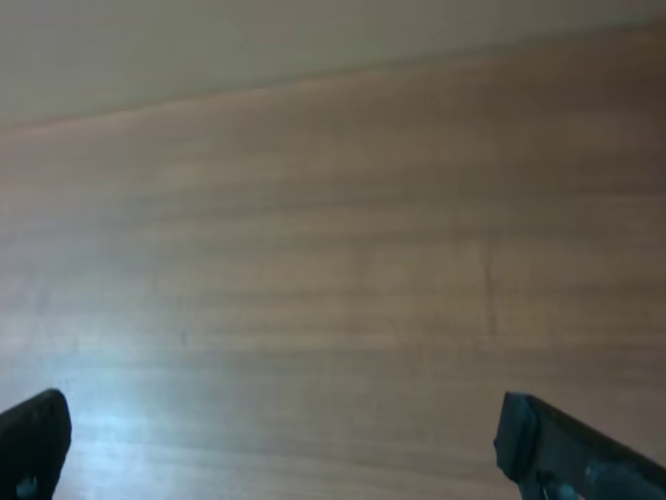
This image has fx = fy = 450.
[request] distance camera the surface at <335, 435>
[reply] 32.6 centimeters.
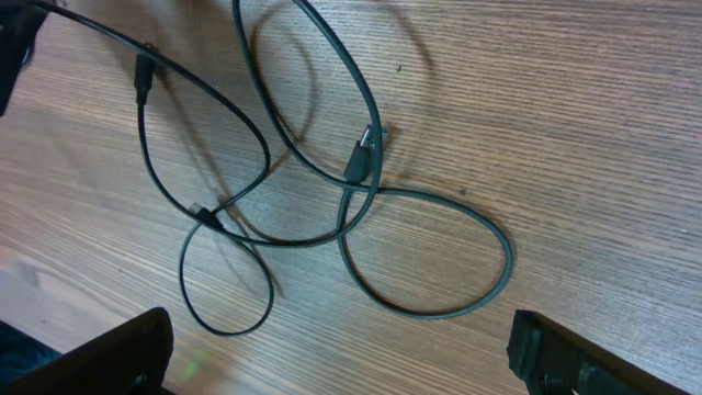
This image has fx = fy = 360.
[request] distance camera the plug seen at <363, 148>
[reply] 19.9 centimeters.
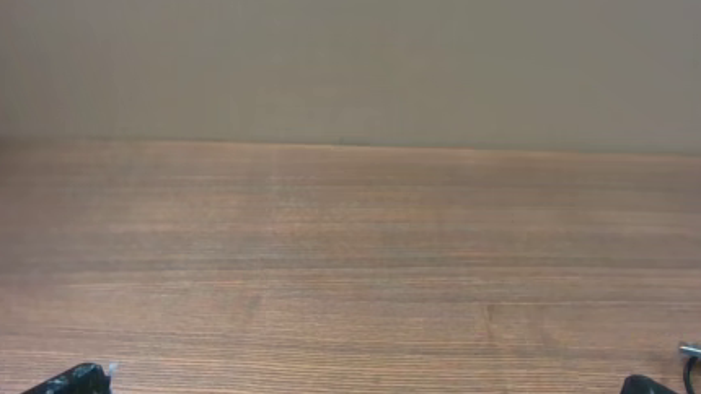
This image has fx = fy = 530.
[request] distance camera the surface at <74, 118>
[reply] 64.5 centimeters.
